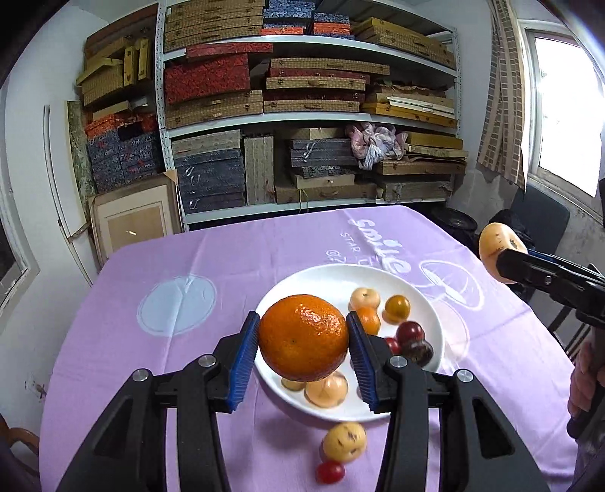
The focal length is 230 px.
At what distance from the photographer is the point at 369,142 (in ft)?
3.878

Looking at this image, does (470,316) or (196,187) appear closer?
(470,316)

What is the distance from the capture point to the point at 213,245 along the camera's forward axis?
1.765ft

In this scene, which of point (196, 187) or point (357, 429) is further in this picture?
point (196, 187)

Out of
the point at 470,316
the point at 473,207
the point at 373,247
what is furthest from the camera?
the point at 473,207

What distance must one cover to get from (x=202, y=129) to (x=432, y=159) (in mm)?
1392

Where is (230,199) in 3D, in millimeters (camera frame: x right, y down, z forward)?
(-436, -344, 1304)

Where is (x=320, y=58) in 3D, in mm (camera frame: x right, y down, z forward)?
(94, -1128, 961)

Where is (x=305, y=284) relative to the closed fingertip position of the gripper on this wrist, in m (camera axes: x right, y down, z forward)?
(0.004, 0.008, 0.241)

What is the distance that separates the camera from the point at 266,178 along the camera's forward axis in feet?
4.240

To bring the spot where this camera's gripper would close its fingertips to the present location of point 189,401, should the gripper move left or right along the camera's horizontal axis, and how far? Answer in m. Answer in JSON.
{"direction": "left", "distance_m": 0.034}

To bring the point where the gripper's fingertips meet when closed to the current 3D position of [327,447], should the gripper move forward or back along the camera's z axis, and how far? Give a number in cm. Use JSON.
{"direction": "forward", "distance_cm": 3.2}

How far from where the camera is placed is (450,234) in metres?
1.205

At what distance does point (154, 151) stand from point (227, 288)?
119.3cm

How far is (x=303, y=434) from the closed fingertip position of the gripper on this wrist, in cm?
17.2

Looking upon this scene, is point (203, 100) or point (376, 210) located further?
point (203, 100)

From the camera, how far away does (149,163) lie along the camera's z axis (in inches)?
42.57

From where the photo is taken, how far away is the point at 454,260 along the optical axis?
1.497 ft

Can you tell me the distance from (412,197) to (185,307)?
143.1 cm

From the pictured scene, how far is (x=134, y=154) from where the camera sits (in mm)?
1026

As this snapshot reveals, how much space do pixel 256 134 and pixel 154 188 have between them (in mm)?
663

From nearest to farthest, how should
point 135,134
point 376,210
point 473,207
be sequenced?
point 376,210
point 135,134
point 473,207

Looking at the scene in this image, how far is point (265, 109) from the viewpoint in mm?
1034

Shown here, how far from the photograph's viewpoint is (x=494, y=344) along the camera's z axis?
0.860ft

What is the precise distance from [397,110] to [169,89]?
1.250 m

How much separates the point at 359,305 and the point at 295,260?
0.189m

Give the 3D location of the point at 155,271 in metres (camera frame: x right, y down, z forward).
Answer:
(-0.335, 0.031, 0.452)
